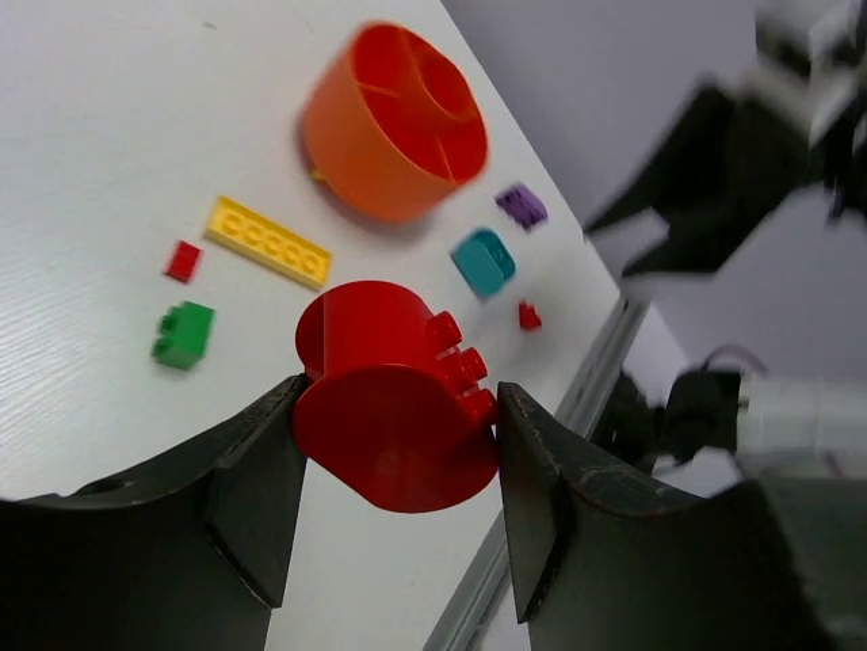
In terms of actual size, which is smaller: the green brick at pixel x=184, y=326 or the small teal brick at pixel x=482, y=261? green brick
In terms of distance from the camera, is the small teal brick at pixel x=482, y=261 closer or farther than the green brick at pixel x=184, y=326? farther
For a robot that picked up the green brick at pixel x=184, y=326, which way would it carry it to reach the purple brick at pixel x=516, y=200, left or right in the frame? right
